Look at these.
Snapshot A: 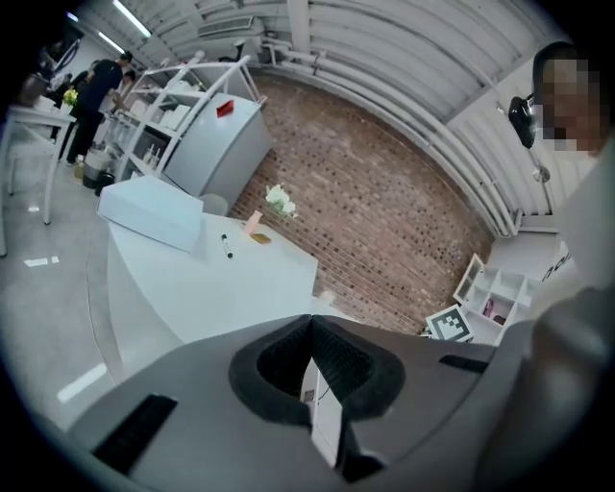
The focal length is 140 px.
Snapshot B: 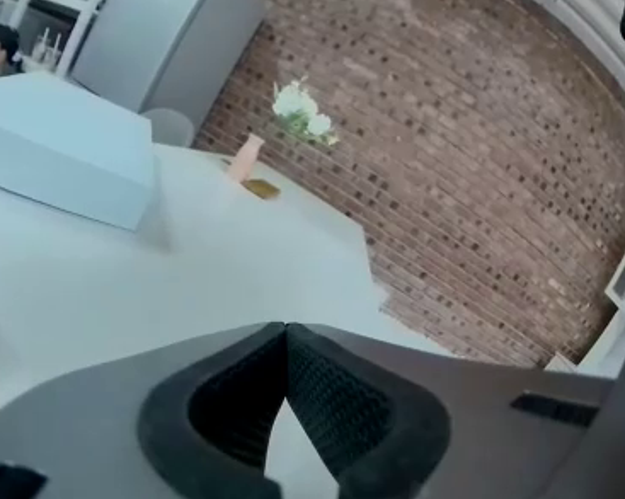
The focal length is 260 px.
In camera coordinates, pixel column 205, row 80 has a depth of 3 feet.
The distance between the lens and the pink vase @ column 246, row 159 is 2 feet.
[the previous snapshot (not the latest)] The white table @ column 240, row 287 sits 1 foot from the camera.
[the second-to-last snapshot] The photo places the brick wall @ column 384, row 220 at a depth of 5 feet.
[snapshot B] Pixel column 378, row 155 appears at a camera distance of 4 feet.
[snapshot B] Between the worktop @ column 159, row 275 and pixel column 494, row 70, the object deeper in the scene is pixel column 494, row 70.
